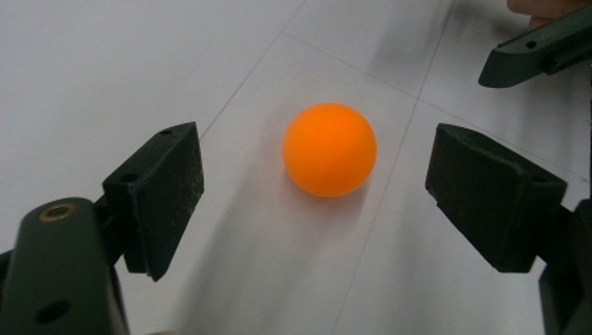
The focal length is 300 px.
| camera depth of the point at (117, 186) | 68 mm. |
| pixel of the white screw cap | No white screw cap in view. |
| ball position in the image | (330, 150) |
